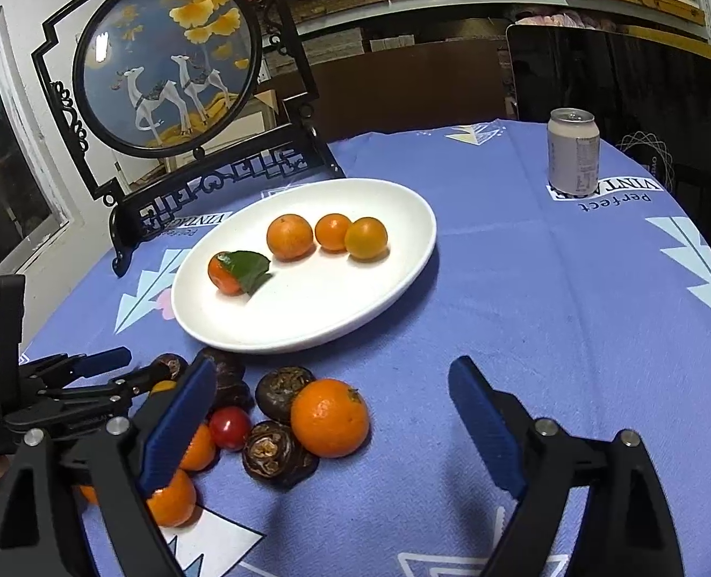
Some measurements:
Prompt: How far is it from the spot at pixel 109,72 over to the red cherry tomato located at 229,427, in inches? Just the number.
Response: 20.1

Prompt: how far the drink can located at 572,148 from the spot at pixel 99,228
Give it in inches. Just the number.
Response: 61.1

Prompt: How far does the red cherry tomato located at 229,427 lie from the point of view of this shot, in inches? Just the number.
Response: 7.1

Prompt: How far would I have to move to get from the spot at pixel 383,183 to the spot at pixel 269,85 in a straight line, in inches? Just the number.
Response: 39.9

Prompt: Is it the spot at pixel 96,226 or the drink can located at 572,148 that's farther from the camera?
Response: spot at pixel 96,226

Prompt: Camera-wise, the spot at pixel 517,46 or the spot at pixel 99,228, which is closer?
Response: spot at pixel 517,46

